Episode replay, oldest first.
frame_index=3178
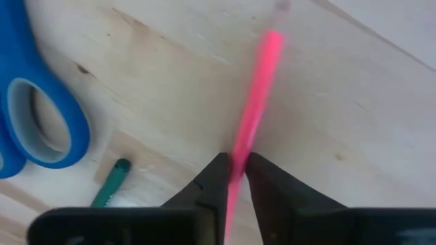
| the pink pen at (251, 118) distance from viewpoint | 9.6 cm |
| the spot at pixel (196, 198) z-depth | 6.3 cm |
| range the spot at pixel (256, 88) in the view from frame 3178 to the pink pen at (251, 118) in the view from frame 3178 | 1.3 cm |
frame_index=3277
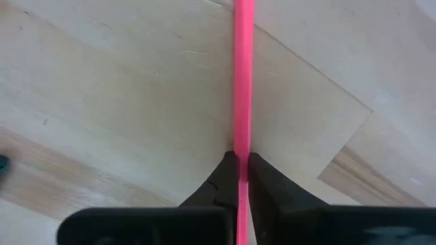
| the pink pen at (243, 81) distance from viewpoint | 9.3 cm |
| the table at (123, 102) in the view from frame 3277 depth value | 9.4 cm |
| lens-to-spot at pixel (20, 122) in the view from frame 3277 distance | 9.4 cm |
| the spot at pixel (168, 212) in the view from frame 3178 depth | 3.5 cm |
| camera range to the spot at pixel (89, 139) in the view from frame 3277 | 9.9 cm |
